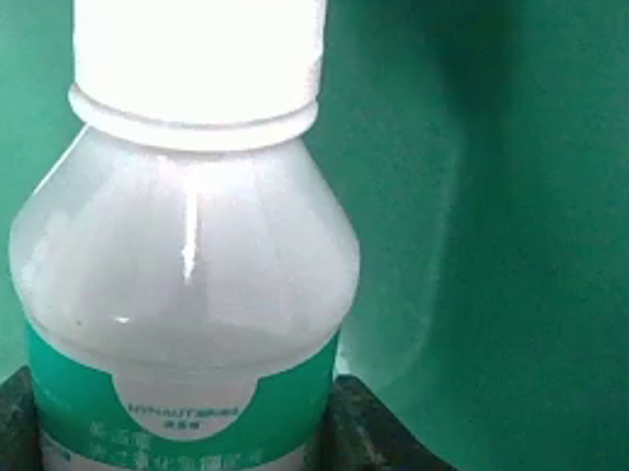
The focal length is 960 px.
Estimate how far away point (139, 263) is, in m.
0.107
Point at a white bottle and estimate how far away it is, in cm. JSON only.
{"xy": [185, 241], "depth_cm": 10.7}
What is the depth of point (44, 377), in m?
0.119
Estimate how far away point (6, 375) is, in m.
0.221
